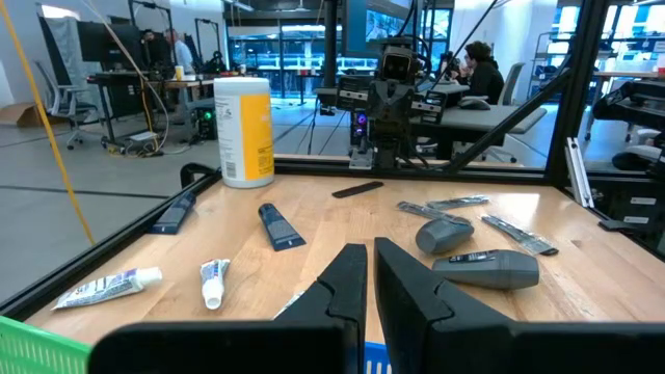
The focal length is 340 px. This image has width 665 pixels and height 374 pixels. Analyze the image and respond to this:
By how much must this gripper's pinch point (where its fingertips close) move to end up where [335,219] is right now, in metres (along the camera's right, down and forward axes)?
(-0.010, 0.028, 0.449)

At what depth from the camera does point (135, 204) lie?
264.2 centimetres

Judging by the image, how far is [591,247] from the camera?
18.60 inches

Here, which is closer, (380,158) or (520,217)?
(520,217)

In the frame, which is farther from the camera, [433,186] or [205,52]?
[205,52]

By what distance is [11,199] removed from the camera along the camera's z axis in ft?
8.846

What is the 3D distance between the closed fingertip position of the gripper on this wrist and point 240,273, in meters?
0.339

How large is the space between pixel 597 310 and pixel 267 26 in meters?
4.886

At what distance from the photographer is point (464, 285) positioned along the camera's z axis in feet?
1.286

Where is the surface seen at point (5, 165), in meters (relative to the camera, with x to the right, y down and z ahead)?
(-3.484, -0.269, 3.524)

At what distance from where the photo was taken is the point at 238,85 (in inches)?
24.54

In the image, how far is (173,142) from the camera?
4426 millimetres

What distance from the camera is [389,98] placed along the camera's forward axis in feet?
1.795

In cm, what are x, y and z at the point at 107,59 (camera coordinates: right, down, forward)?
(-259.2, -149.6, 378.8)

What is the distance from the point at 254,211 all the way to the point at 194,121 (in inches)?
168.29

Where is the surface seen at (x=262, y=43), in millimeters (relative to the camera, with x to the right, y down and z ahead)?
(-985, -2000, 4527)

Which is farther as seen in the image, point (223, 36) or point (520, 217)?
point (223, 36)

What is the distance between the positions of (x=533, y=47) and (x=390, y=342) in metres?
5.262

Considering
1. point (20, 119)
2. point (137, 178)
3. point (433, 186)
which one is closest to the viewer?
point (433, 186)

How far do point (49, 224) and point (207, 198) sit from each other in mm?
2420

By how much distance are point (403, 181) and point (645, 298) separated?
0.446 m

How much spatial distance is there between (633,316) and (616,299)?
0.087 ft

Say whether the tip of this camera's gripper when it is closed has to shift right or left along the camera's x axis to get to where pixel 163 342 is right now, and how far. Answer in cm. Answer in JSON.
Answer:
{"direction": "left", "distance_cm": 2.9}

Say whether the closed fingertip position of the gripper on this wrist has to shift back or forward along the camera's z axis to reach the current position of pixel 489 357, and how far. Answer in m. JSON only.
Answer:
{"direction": "back", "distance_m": 0.070}

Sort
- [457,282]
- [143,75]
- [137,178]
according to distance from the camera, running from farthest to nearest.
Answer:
[143,75] → [137,178] → [457,282]

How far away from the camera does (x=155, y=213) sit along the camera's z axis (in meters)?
0.535

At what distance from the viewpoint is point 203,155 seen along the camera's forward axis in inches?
154.41
